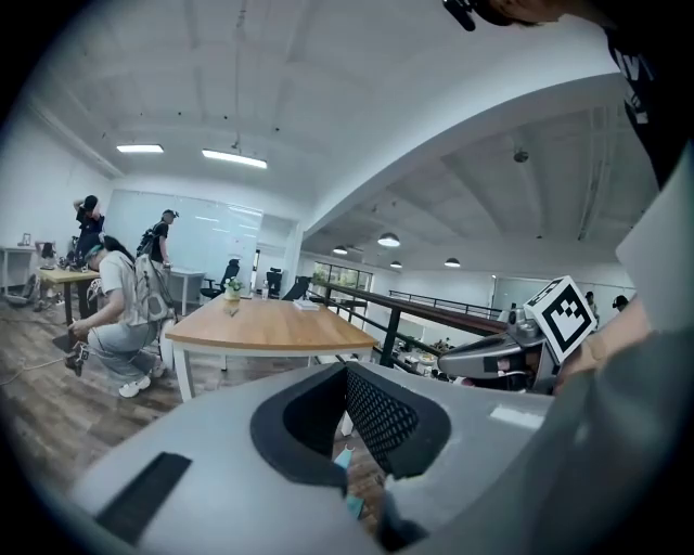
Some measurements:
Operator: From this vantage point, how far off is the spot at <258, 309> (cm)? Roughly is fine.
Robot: ~111 cm
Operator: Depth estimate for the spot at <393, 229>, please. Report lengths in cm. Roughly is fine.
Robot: ~613 cm
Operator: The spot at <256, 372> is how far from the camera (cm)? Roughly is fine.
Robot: ~142 cm
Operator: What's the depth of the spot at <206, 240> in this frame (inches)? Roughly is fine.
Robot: ~117 in
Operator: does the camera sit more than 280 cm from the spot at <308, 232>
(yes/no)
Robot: Yes
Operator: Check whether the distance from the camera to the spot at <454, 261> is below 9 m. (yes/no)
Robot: Yes
